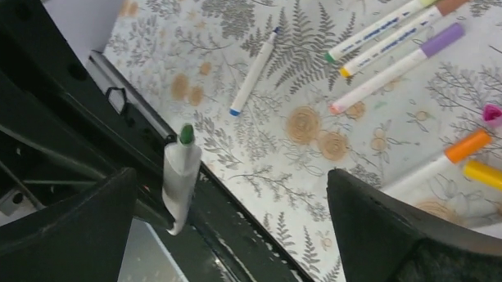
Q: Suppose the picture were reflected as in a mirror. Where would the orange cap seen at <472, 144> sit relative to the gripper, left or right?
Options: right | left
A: left
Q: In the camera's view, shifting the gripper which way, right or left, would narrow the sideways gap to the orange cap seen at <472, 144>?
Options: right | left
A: right
